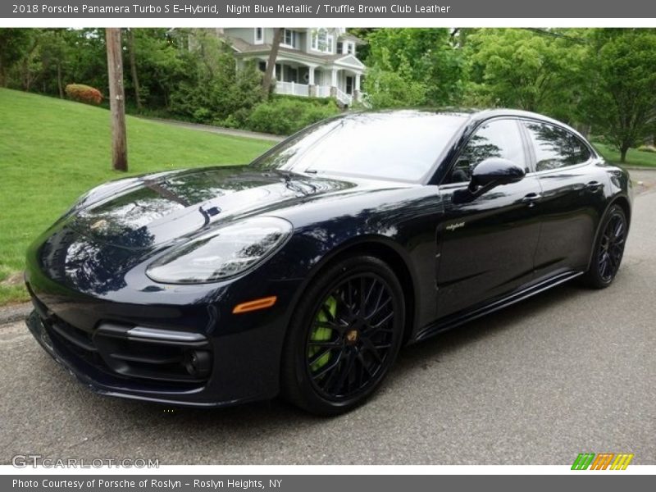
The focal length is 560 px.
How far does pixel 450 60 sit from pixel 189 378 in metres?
13.0

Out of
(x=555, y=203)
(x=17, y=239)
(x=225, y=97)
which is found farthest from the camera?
(x=225, y=97)

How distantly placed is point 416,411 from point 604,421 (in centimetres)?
89

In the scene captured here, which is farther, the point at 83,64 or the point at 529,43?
the point at 83,64

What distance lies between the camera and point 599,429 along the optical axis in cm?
260

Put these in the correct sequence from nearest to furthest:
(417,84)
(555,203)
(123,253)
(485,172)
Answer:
(123,253) → (485,172) → (555,203) → (417,84)

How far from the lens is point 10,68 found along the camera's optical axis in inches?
886

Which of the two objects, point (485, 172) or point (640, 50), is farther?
point (640, 50)

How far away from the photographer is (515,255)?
357cm

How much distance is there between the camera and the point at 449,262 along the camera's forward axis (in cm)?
306

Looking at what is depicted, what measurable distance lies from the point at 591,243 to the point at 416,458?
2.91 meters

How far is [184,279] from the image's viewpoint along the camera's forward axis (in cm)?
221

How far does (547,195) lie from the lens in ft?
12.4

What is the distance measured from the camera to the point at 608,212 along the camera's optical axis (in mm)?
4617

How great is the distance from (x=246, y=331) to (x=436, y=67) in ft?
42.0

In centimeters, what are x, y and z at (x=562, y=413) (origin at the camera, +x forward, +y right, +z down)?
(272, 114, 81)

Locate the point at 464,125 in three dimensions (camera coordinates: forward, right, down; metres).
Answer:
(3.42, 0.83, -0.73)

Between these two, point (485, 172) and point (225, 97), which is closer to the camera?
point (485, 172)

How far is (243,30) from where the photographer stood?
4028cm

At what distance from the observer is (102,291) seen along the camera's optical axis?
2232 millimetres

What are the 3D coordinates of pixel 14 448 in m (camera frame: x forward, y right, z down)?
(2.28, -1.28, 0.83)

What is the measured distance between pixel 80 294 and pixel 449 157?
2.06 meters

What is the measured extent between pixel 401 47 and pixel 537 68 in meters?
10.2
